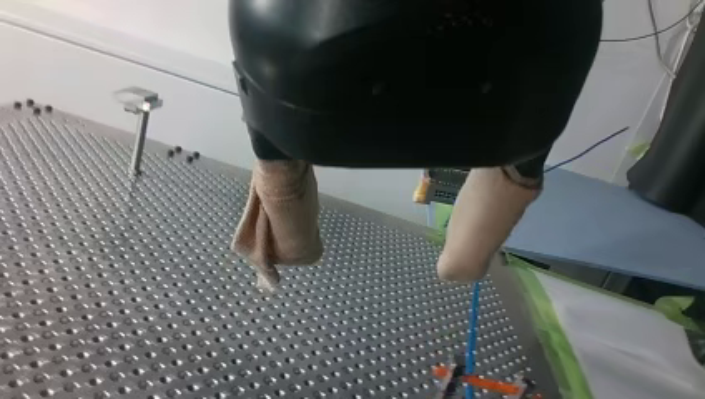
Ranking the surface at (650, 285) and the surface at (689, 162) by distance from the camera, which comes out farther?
It would be the surface at (689, 162).
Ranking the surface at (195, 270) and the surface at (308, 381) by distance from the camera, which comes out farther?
It would be the surface at (195, 270).
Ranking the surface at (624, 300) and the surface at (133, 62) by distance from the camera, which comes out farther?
It would be the surface at (133, 62).
